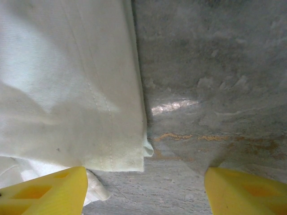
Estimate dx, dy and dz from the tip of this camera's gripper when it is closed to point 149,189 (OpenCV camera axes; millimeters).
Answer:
(2, 21, 26)

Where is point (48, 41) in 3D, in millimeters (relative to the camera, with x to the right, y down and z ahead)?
(-38, -26, 68)

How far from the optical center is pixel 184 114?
2.83 inches

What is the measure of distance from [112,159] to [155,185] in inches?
1.64

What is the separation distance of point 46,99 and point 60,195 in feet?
0.15

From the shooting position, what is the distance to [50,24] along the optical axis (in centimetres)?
6.4

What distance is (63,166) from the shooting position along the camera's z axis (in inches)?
3.84

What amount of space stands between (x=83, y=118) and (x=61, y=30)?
43 millimetres

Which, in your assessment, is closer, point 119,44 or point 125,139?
point 119,44

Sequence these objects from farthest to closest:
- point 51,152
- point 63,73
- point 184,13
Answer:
point 51,152 → point 63,73 → point 184,13

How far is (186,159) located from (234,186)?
0.03 meters

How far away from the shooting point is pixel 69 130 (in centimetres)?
9.5

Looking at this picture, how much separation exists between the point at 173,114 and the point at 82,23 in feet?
0.16

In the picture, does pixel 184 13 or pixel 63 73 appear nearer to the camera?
pixel 184 13

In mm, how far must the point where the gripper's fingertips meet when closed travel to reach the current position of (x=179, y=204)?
49

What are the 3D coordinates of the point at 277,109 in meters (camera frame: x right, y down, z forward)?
(0.046, 0.000, 0.059)

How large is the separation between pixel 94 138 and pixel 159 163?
3.9cm

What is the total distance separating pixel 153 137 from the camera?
8.6 centimetres

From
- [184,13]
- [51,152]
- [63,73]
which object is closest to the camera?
[184,13]

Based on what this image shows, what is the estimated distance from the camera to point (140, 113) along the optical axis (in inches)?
3.02

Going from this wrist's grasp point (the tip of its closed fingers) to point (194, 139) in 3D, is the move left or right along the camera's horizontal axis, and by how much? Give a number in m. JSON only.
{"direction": "right", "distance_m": 0.022}

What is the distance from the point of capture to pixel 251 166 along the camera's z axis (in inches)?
3.14

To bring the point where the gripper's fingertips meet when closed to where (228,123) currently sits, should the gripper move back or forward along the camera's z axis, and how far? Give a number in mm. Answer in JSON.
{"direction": "back", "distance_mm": 25}

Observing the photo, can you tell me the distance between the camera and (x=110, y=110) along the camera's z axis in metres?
0.08

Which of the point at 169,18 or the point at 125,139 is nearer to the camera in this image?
the point at 169,18

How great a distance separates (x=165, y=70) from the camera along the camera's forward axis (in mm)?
63

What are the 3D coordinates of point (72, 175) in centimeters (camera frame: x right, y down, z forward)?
(-3.3, 3.1, 8.0)
